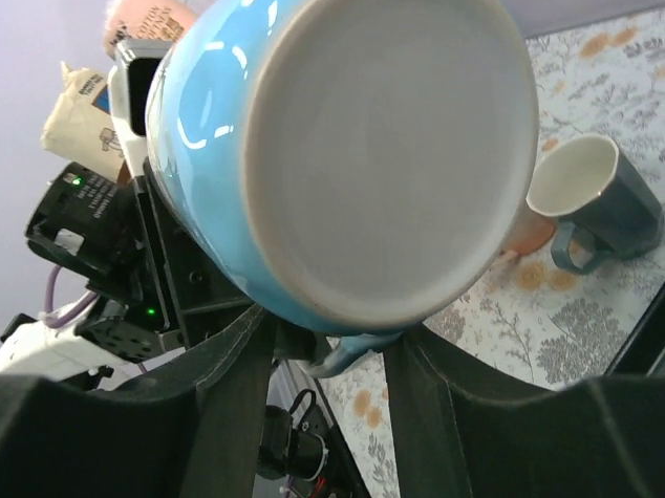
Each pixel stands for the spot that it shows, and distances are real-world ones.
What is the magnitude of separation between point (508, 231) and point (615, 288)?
0.369 meters

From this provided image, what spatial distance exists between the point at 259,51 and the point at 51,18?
73.8 cm

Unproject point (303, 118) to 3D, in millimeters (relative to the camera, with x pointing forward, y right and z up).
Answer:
(79, -6, 25)

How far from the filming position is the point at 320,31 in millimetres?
75

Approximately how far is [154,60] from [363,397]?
0.539 meters

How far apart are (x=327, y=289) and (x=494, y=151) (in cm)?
5.1

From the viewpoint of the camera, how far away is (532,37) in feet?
2.316

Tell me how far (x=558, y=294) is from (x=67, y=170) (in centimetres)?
45.3

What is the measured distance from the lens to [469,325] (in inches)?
20.33

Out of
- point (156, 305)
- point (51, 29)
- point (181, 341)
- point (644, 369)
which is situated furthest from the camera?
point (51, 29)

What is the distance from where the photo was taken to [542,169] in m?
0.392

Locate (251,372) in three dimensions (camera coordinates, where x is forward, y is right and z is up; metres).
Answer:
(0.104, -0.021, -0.031)

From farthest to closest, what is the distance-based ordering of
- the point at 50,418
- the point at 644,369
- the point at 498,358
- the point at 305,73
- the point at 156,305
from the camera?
the point at 498,358 → the point at 644,369 → the point at 156,305 → the point at 305,73 → the point at 50,418

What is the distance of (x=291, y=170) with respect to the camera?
8.1 centimetres

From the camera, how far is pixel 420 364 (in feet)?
0.285

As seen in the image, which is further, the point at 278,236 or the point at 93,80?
the point at 93,80

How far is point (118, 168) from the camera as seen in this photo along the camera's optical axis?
504mm

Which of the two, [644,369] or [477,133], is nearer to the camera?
[477,133]

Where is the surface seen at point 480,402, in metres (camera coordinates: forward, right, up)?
(0.054, 0.020, -0.020)

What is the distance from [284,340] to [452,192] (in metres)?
0.088

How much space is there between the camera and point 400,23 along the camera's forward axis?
80 mm

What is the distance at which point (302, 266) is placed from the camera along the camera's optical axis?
8.6cm

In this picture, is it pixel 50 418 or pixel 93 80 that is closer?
pixel 50 418
